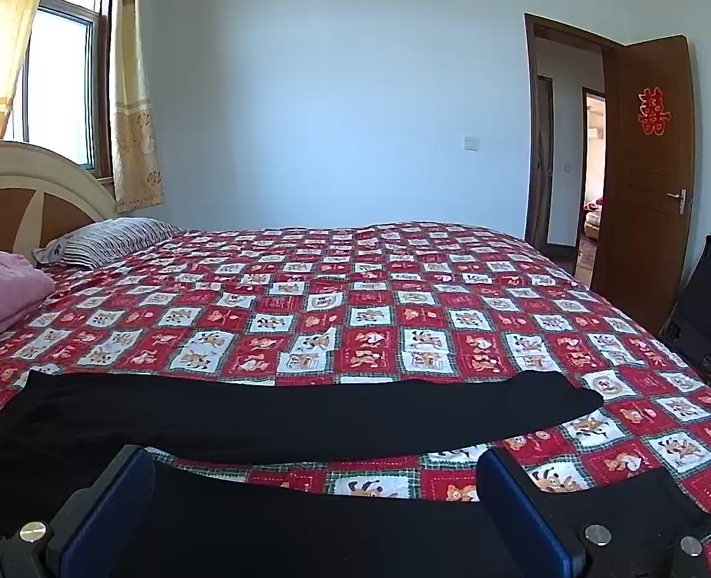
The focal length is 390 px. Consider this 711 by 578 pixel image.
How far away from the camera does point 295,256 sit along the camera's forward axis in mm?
1185

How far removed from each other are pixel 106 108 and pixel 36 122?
0.501 meters

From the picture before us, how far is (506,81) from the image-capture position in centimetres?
223.8

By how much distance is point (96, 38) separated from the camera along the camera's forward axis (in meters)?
1.460

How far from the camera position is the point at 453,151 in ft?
7.914

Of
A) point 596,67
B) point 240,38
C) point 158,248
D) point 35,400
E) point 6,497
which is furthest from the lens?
point 596,67

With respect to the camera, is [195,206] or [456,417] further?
[195,206]

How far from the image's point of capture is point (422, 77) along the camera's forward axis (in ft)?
7.399

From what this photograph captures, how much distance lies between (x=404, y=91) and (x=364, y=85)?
10.05 inches

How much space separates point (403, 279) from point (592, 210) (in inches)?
169.76

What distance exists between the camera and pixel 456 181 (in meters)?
2.473

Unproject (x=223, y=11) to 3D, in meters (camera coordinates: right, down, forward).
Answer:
(-0.810, -1.928, 2.047)

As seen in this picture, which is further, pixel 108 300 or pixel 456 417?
pixel 108 300

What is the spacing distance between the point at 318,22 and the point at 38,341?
2.435 meters

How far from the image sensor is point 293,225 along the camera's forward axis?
8.387 ft

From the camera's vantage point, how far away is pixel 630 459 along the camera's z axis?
331 millimetres

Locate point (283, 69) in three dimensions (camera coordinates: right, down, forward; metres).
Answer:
(-0.424, -1.444, 2.226)

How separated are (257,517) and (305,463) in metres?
0.089

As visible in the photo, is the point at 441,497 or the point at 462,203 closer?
the point at 441,497

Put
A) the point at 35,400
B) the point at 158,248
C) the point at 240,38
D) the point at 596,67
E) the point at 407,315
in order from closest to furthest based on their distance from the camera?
1. the point at 35,400
2. the point at 407,315
3. the point at 158,248
4. the point at 240,38
5. the point at 596,67

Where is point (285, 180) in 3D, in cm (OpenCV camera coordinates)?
(-44.2, -71.9, 246.9)

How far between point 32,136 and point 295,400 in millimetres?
1743

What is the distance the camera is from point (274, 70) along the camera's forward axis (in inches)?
87.55
